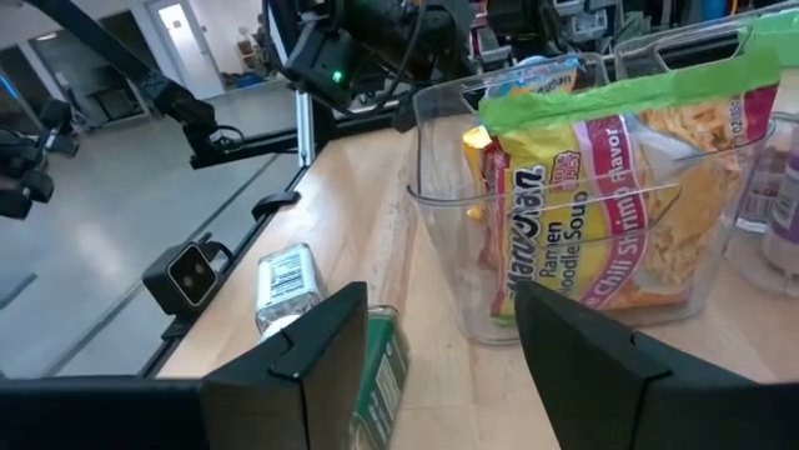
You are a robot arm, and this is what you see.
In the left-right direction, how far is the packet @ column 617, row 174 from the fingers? About 8.0 centimetres right.
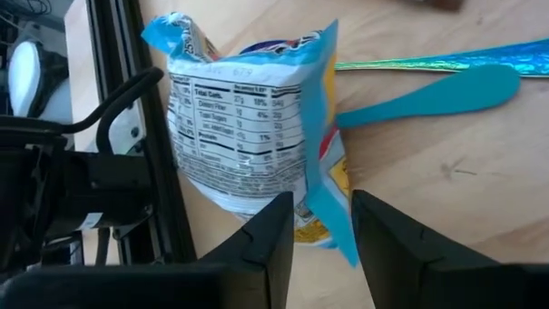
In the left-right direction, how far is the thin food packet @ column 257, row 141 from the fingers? About 2.3 centimetres left.
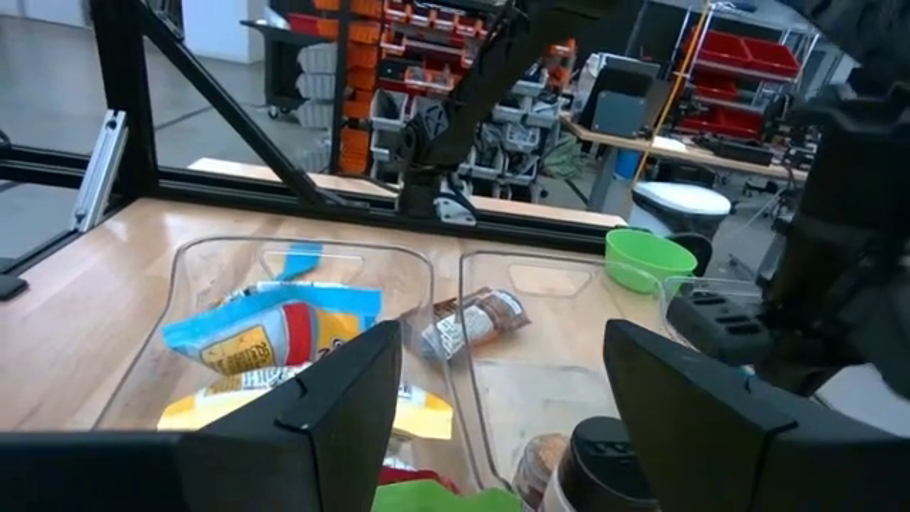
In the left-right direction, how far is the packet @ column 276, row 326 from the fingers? About 11.4 centimetres left.
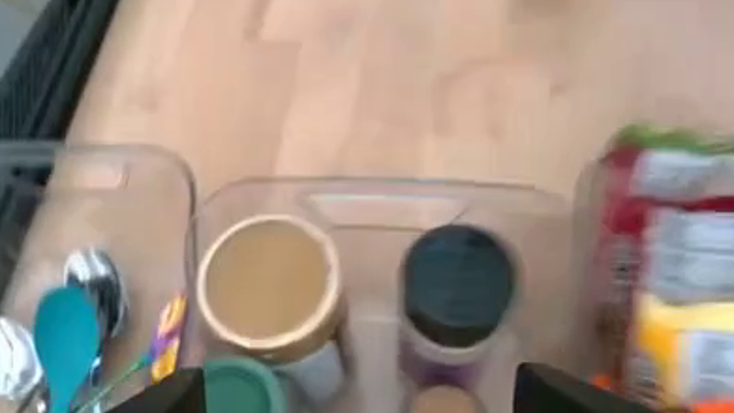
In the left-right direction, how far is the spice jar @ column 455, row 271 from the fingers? About 4.8 centimetres right.
